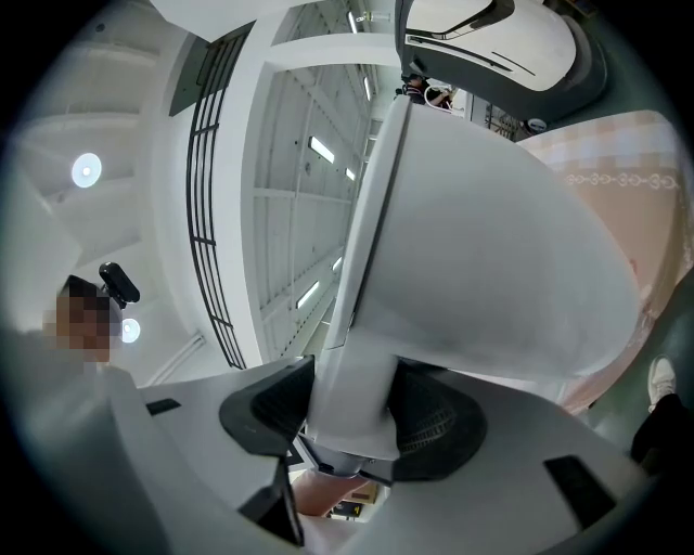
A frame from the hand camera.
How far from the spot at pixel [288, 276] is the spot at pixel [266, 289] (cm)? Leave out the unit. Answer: 71.1
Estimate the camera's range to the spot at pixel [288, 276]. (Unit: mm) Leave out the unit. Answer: 3341
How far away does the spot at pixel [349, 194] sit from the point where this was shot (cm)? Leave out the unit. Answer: 592.6
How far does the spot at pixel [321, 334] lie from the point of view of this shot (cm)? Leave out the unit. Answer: 484.4
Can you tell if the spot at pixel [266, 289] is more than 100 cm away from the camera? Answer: Yep
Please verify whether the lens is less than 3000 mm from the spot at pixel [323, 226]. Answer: Nope
